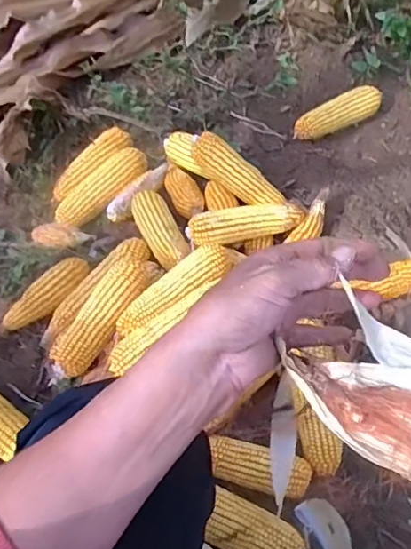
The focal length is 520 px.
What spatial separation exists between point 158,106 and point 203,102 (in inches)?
3.70

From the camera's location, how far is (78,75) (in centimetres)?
117.5

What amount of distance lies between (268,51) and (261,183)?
18.50 inches

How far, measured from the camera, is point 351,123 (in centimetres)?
110.9

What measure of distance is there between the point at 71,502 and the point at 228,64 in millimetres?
1122

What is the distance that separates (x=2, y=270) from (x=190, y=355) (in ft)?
2.456

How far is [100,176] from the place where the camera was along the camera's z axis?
1012 mm

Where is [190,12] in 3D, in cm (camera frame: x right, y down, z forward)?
(-2.7, -56.4, 119.8)

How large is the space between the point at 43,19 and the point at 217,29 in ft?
1.207

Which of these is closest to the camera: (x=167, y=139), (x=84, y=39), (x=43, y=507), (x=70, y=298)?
(x=43, y=507)

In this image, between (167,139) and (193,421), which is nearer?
(193,421)

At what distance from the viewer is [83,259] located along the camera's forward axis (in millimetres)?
885

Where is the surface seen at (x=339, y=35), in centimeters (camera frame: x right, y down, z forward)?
(32.2, -56.4, 126.0)

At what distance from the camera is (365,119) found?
1.128 metres

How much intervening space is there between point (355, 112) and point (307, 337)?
2.857 ft

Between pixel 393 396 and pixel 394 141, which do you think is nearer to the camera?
pixel 393 396

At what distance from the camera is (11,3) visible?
1.211 m

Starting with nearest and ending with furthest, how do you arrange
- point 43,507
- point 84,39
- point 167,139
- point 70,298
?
point 43,507, point 70,298, point 167,139, point 84,39

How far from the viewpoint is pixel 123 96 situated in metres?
1.128

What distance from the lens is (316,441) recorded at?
0.675 metres

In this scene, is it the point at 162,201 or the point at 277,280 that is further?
the point at 162,201

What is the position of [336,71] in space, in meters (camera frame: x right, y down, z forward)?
(0.297, -0.452, 1.183)

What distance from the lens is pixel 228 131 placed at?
1125 millimetres
